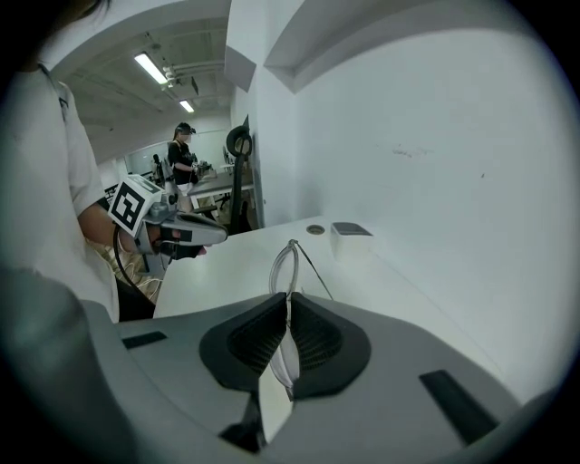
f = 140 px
From the camera, how far is the spot at (185,127)? (in inches) Just the number.
Answer:
48.7
Checking: how far is the spot at (377,130) from my camera right now? (in inches) Just the number.
Answer:
9.8
camera to the spot at (395,271) distance pls
(in inches) Just the number.
Answer:
11.7
